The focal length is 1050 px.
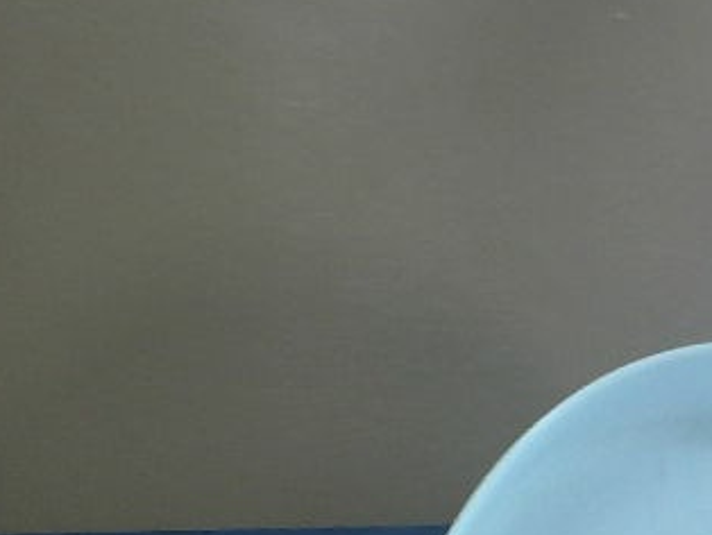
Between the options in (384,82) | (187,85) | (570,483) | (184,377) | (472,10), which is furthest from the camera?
(472,10)

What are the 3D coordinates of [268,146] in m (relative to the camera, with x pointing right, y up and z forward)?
(-0.025, 0.035, 0.308)

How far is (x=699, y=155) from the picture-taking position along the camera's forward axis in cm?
36.8

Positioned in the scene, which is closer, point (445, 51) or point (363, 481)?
point (363, 481)

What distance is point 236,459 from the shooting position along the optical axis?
0.874 ft

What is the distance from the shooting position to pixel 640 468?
0.700 feet

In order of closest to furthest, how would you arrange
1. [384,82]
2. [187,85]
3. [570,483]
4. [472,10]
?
[570,483] < [187,85] < [384,82] < [472,10]

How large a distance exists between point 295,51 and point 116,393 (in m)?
0.124

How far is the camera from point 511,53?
14.03 inches

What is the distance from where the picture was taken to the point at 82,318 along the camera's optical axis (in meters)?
0.267

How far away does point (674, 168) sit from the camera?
36.1 centimetres

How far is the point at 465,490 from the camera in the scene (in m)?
0.285

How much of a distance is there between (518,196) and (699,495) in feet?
0.445

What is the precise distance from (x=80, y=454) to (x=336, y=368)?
0.239 feet

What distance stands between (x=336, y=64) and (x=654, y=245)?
0.383 ft

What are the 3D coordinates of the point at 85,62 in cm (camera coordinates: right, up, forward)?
(-7.7, 5.8, 29.9)

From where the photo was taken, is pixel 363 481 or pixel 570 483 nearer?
pixel 570 483

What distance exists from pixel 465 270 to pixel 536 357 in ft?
0.107

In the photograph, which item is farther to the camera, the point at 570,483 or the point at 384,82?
the point at 384,82

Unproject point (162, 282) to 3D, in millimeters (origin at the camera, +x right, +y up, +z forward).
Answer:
(-52, -4, 279)

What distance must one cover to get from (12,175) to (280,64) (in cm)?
8.9

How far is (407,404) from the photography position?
0.290 metres

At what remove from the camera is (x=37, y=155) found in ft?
0.925
